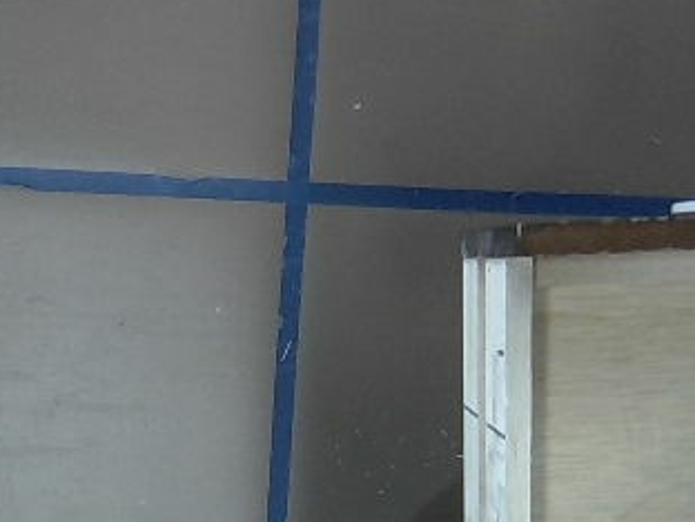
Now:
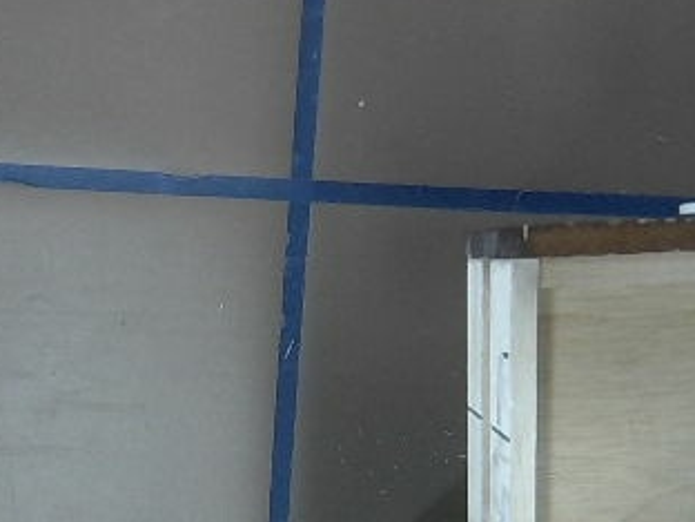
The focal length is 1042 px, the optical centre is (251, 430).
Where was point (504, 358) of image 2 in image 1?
[499, 355]
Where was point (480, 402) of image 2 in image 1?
[475, 400]
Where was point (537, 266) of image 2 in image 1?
[531, 264]
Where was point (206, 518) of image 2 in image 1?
[204, 519]
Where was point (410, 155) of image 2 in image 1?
[406, 156]
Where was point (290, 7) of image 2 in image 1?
[286, 11]
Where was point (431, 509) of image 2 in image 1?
[428, 508]
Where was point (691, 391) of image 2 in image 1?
[685, 389]
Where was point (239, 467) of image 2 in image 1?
[237, 467]
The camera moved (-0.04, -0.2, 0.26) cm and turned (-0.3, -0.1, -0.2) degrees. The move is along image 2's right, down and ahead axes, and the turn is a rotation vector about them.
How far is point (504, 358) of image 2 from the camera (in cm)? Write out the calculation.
In image 1: (499, 355)
Lens distortion: small
Without the rotation = (499, 355) rotated by (0.3, 0.1, 0.2) degrees = (501, 350)
Shift in y = 350 - 358 = -8 px, too small to triangulate
Depth by eye ≈ 33.0 cm
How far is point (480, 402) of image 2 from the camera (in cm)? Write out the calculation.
In image 1: (475, 400)
Lens distortion: small
Without the rotation = (475, 400) rotated by (0.3, 0.1, 0.2) degrees = (477, 395)
Shift in y = 395 - 402 = -7 px, too small to triangulate
Depth by eye ≈ 37.2 cm
